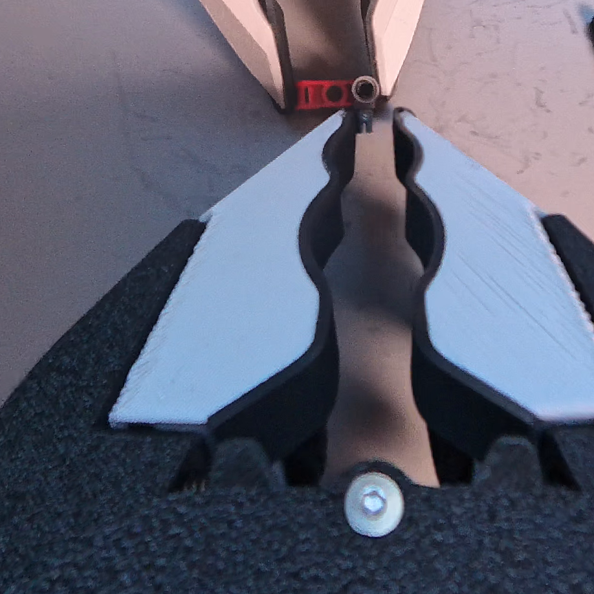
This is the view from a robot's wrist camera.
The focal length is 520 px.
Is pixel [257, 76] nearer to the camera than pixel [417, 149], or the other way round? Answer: Pixel [417, 149]
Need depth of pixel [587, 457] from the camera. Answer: 61 millimetres
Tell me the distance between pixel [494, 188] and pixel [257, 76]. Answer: 77 millimetres
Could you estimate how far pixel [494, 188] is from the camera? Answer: 96 millimetres
